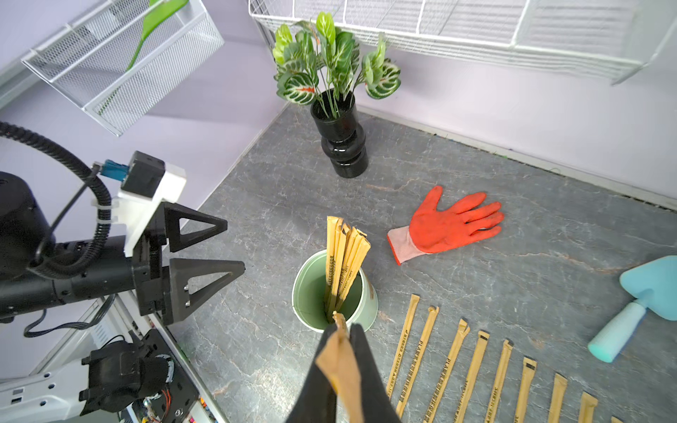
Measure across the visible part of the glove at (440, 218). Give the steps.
Real span ~ 21.9 cm
Opposite edges: (387, 234), (496, 202)
Span in the image = sqrt((496 - 387)**2 + (234 - 202)**2) = 114 px
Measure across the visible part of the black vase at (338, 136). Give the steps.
Real span ~ 9.4 cm
Opposite edges: (321, 142), (363, 130)
Span in the image = sqrt((363 - 321)**2 + (142 - 130)**2) = 44 px
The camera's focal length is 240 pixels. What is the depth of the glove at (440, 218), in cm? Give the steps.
Distance = focal length * real span / span in the image = 240 * 21.9 / 114 = 46.1 cm
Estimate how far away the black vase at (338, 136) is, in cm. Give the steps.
Distance = focal length * real span / span in the image = 240 * 9.4 / 44 = 51.3 cm
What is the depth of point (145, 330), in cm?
54.6
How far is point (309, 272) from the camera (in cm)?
37.0
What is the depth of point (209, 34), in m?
0.473
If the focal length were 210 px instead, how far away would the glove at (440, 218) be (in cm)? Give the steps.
Distance = focal length * real span / span in the image = 210 * 21.9 / 114 = 40.3 cm
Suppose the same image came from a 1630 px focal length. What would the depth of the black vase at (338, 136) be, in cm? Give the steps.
Distance = focal length * real span / span in the image = 1630 * 9.4 / 44 = 348.2 cm
